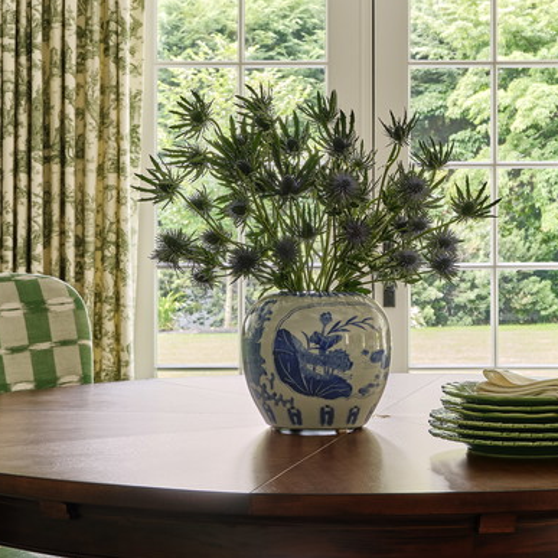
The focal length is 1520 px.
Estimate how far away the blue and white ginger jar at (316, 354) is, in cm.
226.2
